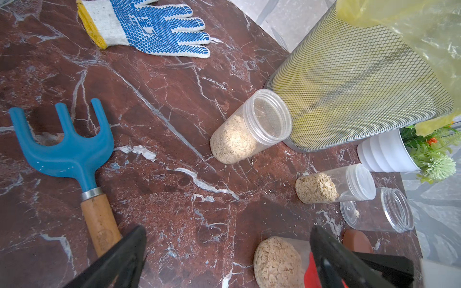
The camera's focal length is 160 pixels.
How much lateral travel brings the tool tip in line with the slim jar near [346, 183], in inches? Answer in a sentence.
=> I need to move sideways to line up with the slim jar near [346, 183], and the move is 7.5 inches right.
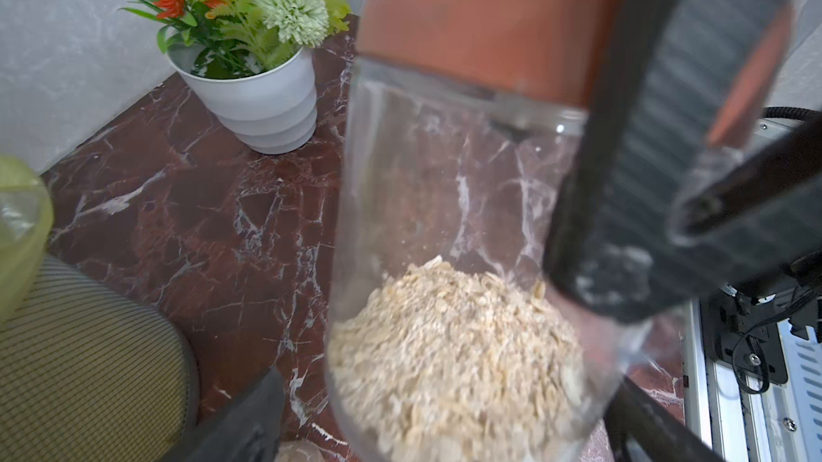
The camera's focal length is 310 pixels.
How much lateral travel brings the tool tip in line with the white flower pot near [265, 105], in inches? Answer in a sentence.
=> I need to move sideways to line up with the white flower pot near [265, 105], and the move is 7.1 inches left.
